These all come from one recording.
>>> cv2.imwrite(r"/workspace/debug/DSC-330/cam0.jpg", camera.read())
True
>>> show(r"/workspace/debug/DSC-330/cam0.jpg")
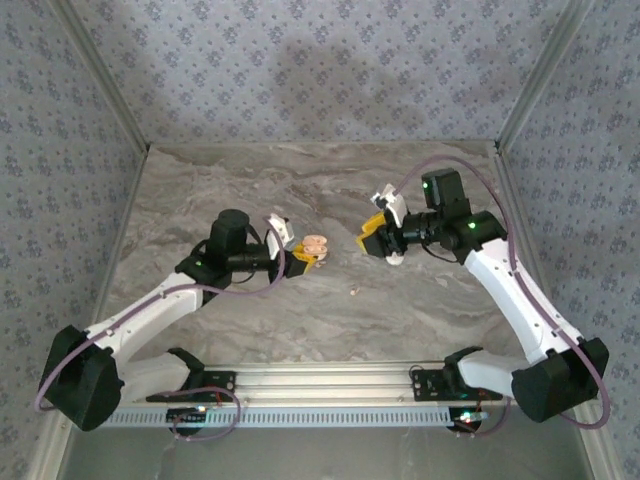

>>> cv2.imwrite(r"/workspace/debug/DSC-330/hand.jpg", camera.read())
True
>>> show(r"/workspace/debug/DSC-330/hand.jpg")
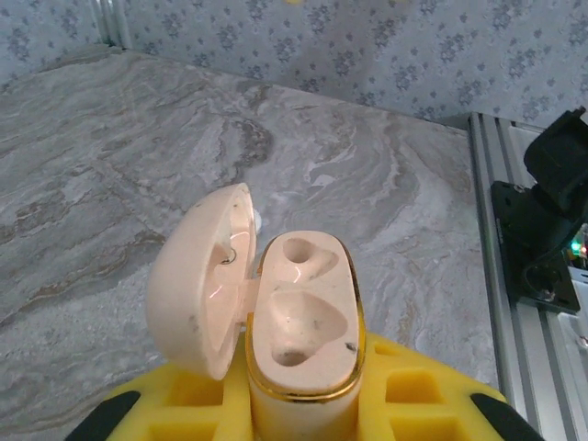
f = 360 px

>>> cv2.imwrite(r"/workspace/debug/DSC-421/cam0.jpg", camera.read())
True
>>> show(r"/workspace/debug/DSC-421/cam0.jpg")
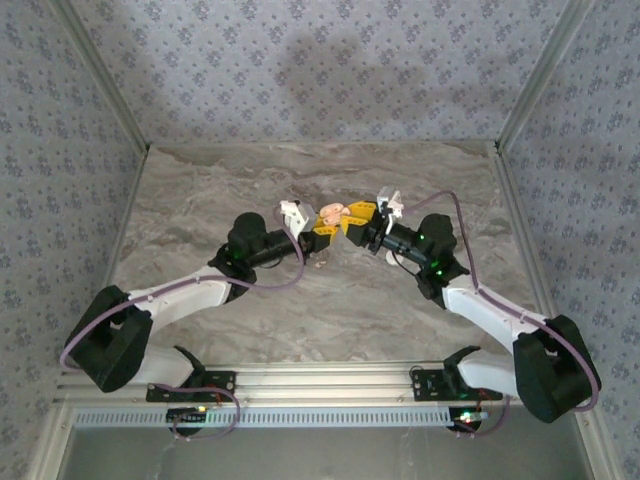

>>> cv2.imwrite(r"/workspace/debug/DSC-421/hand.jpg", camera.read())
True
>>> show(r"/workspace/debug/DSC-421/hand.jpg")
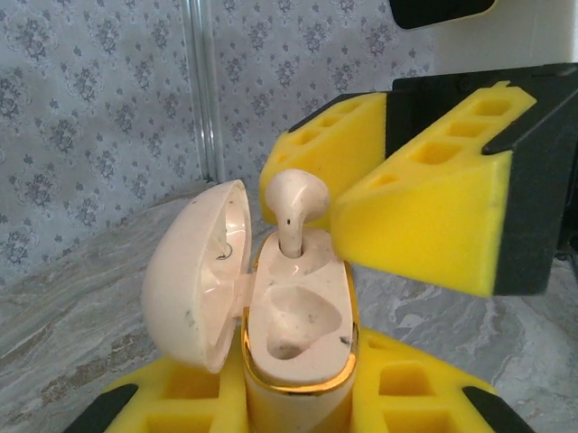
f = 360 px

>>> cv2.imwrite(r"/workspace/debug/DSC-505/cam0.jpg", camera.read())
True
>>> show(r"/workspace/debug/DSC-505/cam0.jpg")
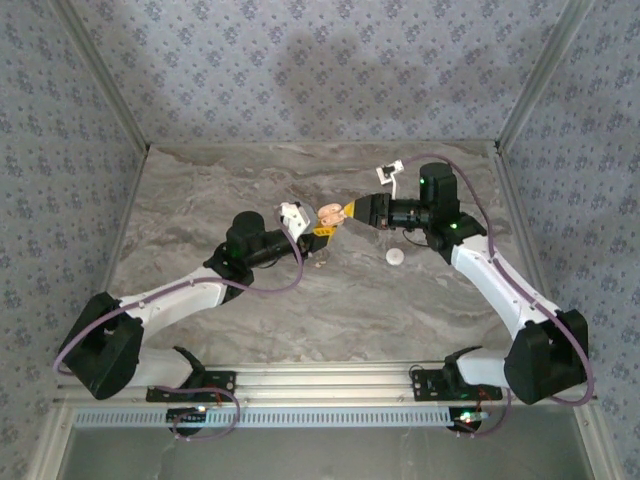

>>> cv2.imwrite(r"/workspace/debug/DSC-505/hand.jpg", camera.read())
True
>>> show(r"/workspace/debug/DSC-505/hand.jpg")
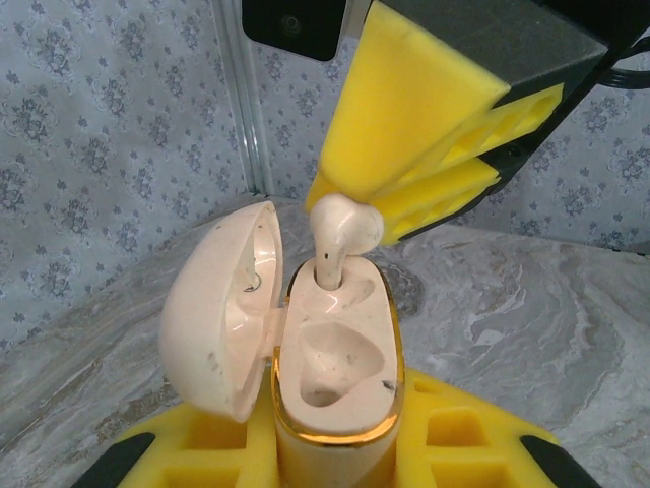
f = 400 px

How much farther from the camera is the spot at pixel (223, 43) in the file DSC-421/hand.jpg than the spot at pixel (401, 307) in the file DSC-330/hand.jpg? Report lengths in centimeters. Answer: 35.8
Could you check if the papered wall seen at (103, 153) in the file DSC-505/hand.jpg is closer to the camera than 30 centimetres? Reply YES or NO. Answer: NO
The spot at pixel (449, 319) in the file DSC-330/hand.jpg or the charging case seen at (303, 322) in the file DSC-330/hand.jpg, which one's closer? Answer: charging case seen at (303, 322) in the file DSC-330/hand.jpg
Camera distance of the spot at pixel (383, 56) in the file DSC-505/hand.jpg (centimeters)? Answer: 8.2
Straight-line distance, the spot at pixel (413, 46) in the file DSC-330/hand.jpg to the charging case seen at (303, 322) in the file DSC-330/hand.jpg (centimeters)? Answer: 66.1
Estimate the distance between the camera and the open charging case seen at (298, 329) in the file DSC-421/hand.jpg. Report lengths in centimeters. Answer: 7.0
